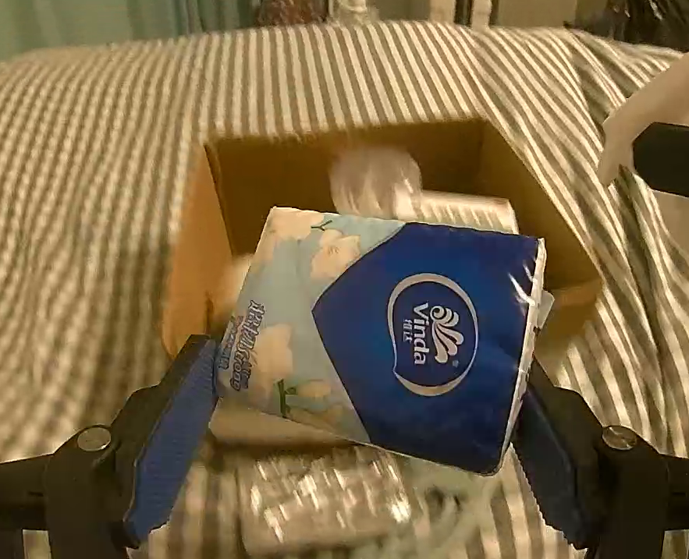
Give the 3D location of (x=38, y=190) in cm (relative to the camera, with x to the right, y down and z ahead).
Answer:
(-33.5, -8.7, 44.5)

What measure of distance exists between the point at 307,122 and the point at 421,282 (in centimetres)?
45.7

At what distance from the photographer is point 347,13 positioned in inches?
61.99

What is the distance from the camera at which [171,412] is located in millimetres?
94

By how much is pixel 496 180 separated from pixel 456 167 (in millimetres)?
44

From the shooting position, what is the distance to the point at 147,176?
18.49 inches

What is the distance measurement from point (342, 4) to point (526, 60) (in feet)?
4.112

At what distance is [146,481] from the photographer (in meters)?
0.077

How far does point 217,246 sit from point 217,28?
2339 mm

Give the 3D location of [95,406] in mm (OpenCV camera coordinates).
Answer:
(-170, 92, 294)

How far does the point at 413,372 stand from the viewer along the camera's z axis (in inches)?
4.04

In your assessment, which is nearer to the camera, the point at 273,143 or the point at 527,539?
the point at 527,539

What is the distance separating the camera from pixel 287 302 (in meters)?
0.119

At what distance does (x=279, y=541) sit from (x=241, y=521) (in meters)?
0.027

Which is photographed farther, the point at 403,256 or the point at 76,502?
the point at 403,256

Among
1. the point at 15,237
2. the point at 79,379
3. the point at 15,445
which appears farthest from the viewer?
the point at 15,237

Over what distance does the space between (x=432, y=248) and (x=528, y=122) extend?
0.491 metres

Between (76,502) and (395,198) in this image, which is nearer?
(76,502)

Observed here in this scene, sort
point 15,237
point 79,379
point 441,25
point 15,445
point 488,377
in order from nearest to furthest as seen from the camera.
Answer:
point 488,377
point 15,445
point 79,379
point 15,237
point 441,25

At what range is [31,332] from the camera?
13.05 inches

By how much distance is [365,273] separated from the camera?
0.370 ft

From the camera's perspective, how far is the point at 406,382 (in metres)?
0.103

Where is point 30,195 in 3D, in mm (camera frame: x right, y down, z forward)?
(-343, -81, 439)
